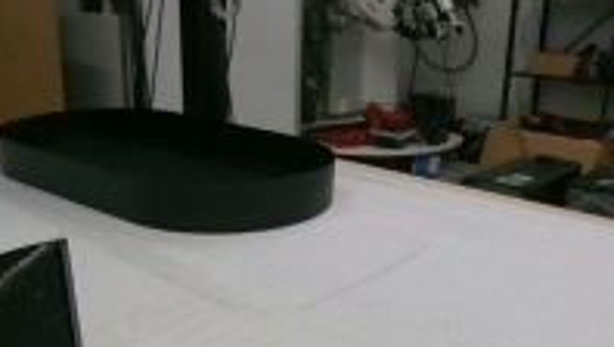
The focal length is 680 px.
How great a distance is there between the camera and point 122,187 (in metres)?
0.41

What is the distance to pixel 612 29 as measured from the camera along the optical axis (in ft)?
10.37

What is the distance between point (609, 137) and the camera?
2.40m

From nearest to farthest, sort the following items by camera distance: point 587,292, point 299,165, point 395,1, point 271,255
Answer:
point 587,292 < point 271,255 < point 299,165 < point 395,1

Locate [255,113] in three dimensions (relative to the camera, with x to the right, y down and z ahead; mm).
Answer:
(-198, -231, 2689)

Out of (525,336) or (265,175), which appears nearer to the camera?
(525,336)

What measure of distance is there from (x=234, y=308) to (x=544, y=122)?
9.078ft

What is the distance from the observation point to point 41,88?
6.988 ft

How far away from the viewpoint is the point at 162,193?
1.292 ft

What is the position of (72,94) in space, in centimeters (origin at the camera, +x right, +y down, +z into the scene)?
(-85.7, -28.5, 253.9)

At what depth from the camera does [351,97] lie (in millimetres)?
3477

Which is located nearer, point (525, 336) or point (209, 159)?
point (525, 336)

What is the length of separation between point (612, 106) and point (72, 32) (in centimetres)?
235.1

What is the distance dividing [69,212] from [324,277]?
18.7cm

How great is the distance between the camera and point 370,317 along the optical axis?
0.29 m

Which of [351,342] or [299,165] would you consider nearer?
[351,342]

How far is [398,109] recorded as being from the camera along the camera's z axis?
3275mm

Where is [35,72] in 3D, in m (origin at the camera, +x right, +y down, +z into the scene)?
(-0.822, -0.301, 2.106)

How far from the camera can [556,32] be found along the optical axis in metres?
3.36

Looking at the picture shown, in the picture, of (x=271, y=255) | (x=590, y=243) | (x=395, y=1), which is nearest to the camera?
(x=271, y=255)

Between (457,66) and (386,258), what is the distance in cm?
353.3

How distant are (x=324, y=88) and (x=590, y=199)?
1.97 m

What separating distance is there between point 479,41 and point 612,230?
340.2 cm
